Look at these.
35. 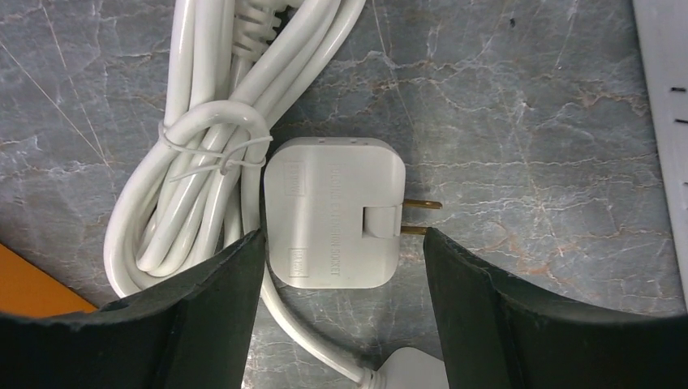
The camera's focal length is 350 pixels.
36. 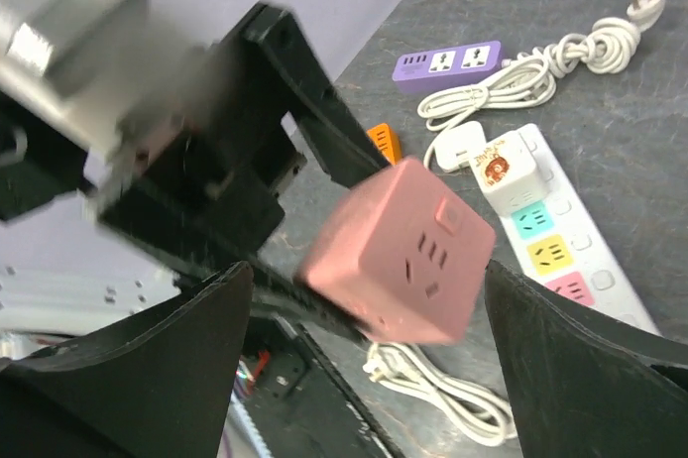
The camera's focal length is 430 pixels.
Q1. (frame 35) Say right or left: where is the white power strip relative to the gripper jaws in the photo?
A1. Right

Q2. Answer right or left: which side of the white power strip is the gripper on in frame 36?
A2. Left

